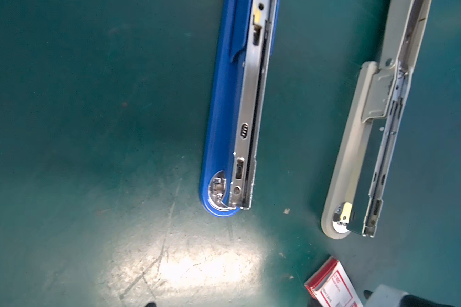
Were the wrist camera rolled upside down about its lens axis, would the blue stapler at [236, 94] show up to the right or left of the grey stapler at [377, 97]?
right
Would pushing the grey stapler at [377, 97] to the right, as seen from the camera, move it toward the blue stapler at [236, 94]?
no
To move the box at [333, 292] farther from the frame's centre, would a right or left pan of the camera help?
left
